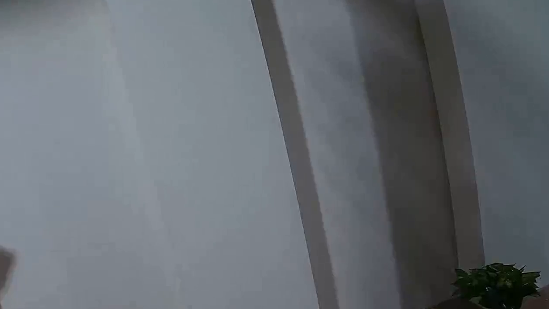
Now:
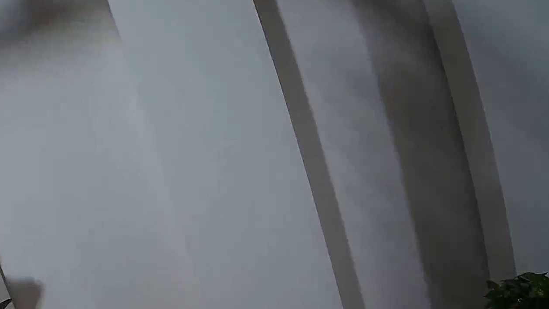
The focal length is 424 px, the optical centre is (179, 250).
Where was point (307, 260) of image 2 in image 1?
[283, 240]
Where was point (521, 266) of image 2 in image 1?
[489, 255]
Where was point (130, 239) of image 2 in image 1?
[106, 212]
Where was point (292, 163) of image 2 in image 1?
[273, 142]
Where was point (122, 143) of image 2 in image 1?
[102, 112]
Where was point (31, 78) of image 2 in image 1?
[10, 39]
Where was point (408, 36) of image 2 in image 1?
[395, 23]
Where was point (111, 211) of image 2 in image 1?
[88, 182]
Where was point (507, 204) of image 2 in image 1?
[480, 196]
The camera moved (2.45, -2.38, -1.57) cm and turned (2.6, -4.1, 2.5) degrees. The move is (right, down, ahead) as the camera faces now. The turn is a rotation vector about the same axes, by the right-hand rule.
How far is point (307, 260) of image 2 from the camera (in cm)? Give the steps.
Match in image 1: (283, 240)
Lens distortion: small
With the camera's turn undone = (283, 240) rotated by (-2.6, 4.1, -2.5) degrees = (316, 254)
Disparity in x = 316 - 307 = 9 px, too small to triangulate
Estimated depth ≈ 162.0 cm
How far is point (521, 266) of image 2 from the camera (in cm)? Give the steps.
Match in image 1: (489, 255)
Lens distortion: too large to triangulate
Estimated depth ≈ 162.4 cm
